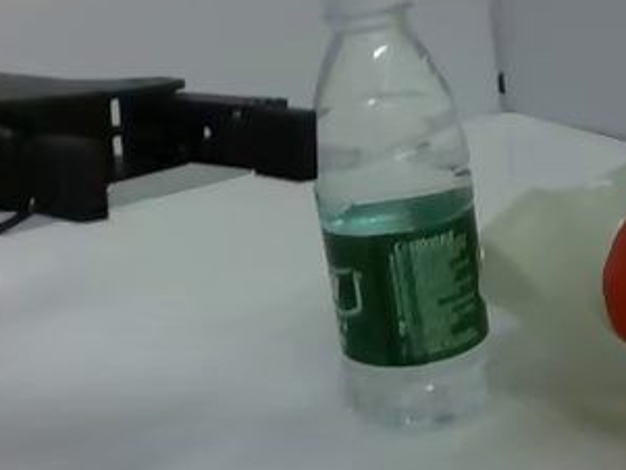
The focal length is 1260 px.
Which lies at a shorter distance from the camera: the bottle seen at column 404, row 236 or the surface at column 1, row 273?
The bottle seen at column 404, row 236
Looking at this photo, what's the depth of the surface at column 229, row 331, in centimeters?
62.0 cm
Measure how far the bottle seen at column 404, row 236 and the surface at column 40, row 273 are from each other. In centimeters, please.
36.1 cm
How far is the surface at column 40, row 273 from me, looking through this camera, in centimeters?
75.9 cm
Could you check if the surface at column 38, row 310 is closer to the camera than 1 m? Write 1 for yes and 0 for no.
1
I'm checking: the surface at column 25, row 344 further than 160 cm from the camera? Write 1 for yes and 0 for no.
0
